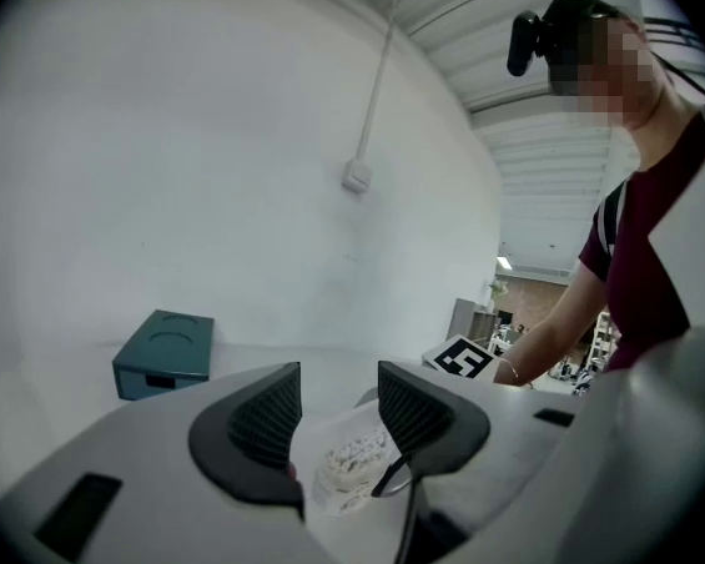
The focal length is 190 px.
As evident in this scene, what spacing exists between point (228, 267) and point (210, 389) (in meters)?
0.43

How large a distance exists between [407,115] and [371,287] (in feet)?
2.73

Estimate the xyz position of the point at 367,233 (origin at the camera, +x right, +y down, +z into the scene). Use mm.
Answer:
(55, -173, 664)

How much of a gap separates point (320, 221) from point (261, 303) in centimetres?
29.5

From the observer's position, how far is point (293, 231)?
502mm

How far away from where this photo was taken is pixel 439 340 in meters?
1.18

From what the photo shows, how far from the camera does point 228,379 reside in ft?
0.27

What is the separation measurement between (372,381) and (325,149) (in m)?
0.70

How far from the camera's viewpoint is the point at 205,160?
32.6 centimetres

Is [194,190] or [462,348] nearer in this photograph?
[462,348]

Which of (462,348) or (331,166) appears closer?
(462,348)

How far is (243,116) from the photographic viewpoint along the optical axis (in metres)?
0.35

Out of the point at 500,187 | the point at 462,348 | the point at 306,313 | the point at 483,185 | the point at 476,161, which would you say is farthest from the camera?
the point at 500,187

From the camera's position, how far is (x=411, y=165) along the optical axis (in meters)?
0.75

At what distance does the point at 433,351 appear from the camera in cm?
22.8

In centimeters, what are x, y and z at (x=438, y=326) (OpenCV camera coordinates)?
(54.0, 28.0, 112.6)

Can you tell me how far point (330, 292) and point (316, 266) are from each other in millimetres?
101

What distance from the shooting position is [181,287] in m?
0.35

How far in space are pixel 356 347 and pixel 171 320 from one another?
0.61m

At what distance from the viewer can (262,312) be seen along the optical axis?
488 millimetres

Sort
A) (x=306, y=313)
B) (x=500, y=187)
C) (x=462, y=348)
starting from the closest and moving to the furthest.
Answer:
(x=462, y=348), (x=306, y=313), (x=500, y=187)

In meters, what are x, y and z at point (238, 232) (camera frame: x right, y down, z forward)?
(-0.284, -0.123, 0.415)

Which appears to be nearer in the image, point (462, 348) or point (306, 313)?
point (462, 348)
